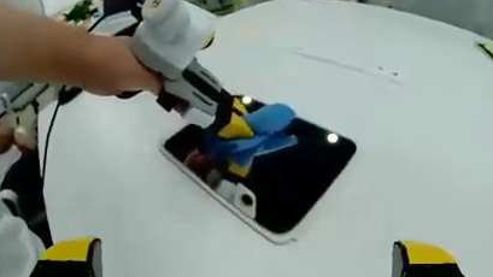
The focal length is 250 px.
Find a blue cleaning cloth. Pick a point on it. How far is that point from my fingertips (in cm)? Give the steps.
Where the fingertips would meet: pixel (256, 233), depth: about 12.8 cm
Blue cleaning cloth: pixel (266, 123), depth: about 31.4 cm
Ahead = object depth - fingertip depth = 31.4 - 12.8 = 18.6 cm
Right of the fingertips: about 2.8 cm
Down from the fingertips: about -6.3 cm
Distance = sqrt(ahead^2 + right^2 + down^2) = sqrt(18.6^2 + 2.8^2 + (-6.3)^2) = 19.8 cm
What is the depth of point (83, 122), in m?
0.478
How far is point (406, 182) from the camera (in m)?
0.230
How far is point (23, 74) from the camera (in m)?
0.180
